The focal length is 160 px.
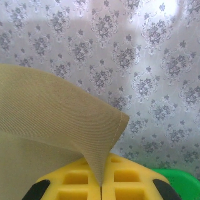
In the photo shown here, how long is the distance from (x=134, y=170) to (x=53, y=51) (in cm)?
41.9

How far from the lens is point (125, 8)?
344mm

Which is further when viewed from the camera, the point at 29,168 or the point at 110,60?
the point at 110,60

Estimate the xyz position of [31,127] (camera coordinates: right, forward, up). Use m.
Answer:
(-0.027, 0.063, -0.010)

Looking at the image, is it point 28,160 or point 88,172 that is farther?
point 28,160

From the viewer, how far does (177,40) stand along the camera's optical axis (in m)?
0.34

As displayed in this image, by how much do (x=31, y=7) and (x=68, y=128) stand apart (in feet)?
1.43

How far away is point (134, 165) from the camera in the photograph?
7.5cm

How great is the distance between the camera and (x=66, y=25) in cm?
39.2

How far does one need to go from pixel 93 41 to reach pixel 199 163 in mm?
459

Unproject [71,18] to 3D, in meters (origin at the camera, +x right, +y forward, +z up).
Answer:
(-0.068, 0.382, 0.193)

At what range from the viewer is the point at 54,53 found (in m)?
0.43

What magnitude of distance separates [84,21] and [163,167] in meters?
0.49

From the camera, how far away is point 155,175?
0.215 feet

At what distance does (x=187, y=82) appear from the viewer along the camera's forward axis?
1.243 ft

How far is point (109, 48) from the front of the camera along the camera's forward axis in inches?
15.39

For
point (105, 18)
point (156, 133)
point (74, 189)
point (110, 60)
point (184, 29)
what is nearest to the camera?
point (74, 189)

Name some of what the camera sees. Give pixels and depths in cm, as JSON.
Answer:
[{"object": "olive skirt", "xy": [40, 112], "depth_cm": 6.3}]
